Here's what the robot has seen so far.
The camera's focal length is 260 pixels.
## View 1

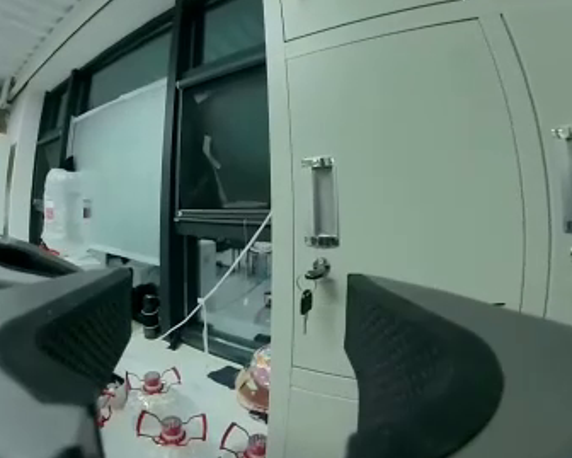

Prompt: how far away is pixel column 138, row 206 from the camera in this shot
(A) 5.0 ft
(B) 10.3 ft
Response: A

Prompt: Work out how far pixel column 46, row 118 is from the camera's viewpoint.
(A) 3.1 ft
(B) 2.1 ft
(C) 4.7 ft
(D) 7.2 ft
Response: D

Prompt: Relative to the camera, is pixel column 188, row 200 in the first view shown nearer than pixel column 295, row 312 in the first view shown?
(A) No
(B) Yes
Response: A

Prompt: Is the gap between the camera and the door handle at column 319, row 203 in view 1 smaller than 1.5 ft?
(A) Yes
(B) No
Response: A

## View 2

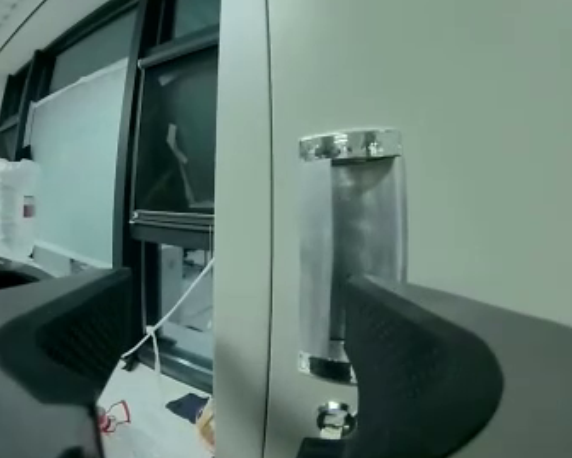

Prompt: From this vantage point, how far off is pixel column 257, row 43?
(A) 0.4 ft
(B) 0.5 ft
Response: A

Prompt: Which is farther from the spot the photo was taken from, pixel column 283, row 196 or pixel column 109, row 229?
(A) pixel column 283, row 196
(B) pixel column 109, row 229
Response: B

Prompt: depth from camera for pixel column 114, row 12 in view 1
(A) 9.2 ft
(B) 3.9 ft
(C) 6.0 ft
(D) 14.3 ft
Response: B

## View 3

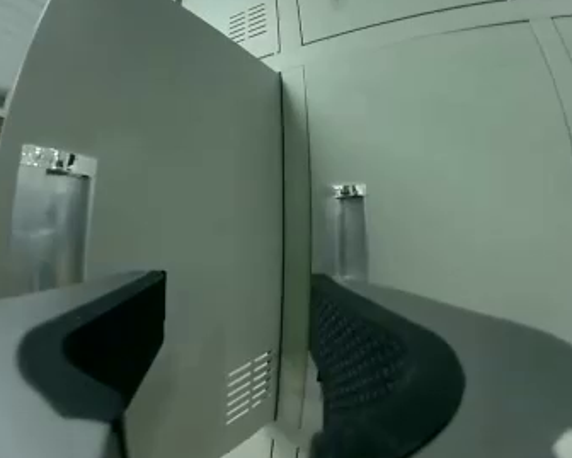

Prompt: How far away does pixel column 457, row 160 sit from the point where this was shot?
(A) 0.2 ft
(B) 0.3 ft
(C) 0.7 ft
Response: C

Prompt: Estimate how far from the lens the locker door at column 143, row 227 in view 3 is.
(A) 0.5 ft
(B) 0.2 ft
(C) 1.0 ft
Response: A

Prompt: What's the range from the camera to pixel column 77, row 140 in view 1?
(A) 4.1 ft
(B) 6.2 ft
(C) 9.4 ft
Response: B

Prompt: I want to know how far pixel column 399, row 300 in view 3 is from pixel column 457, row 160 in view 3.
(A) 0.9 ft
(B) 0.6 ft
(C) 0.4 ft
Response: B

